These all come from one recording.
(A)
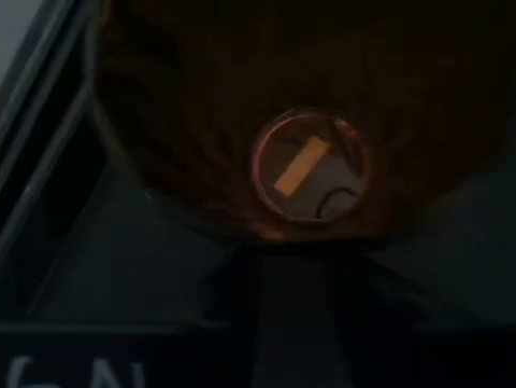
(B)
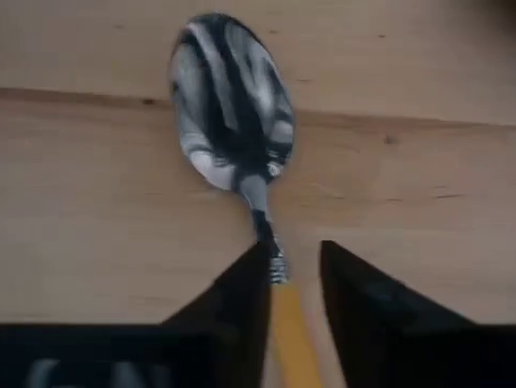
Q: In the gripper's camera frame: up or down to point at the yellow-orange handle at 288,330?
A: down
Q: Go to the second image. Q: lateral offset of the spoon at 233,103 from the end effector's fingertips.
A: 0.9 in left
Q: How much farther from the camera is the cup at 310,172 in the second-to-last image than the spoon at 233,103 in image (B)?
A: 1.3 in
